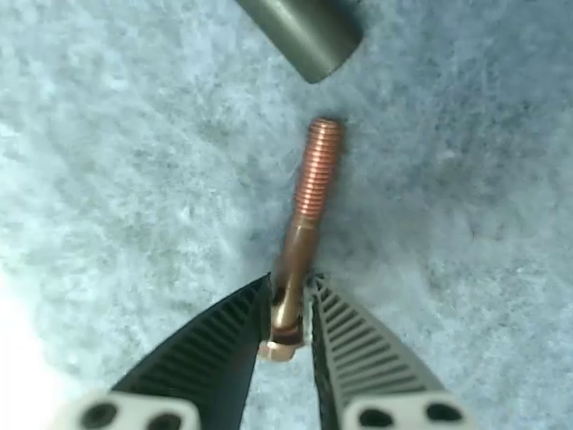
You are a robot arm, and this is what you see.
Weighing the spot at (21, 200) against the loose black sleeve near (304, 34) for camera distance, the nearer is the loose black sleeve near (304, 34).
The copper bolt near (308, 191) lies at roughly 115 mm from the camera.
Along the camera's viewing axis, the spot at (305, 123) is 112 mm out.
